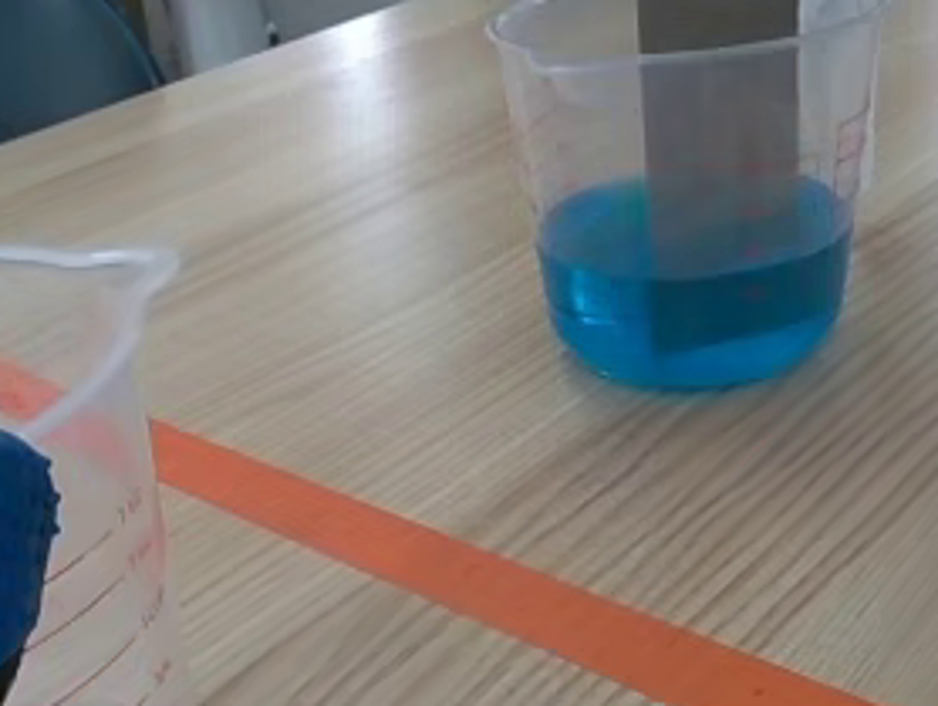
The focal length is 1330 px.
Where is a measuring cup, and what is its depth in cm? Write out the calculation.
Location: (693, 180)
Opposite edges: (526, 194), (869, 161)
Apparent size = √((869 − 526)² + (194 − 161)²) = 345 px
Real size ≈ 8.0 cm
Distance = focal length × real size ÷ apparent size = 1330 × 8.0 ÷ 345 = 30.8 cm
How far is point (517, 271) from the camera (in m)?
0.409
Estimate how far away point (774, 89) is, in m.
0.277
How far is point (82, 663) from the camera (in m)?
0.183
